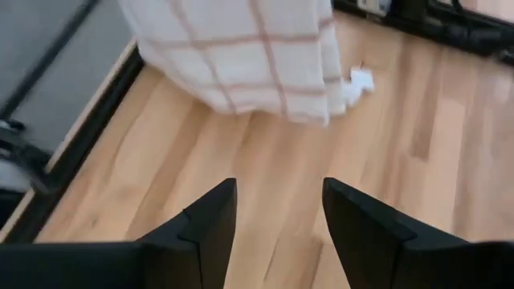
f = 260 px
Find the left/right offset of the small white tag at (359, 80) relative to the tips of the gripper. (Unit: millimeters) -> 139 millimeters to the right.
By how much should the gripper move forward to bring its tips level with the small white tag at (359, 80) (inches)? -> About 12.0 inches.
